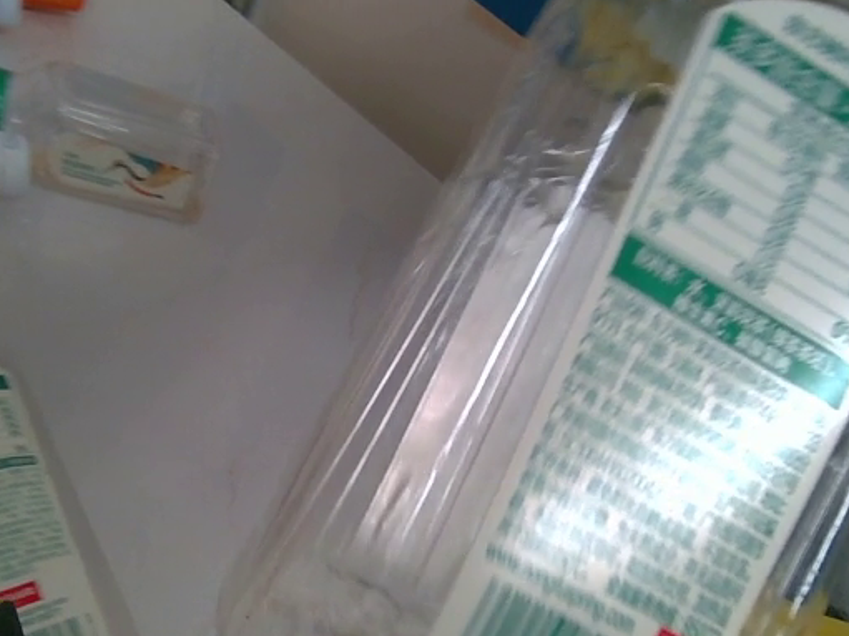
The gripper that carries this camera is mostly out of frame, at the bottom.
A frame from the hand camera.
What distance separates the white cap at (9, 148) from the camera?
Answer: I'd say 0.312 m.
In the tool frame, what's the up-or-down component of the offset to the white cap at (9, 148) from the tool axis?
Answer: Roughly 0.041 m up.
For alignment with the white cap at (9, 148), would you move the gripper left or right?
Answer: Left, as far as I can tell.
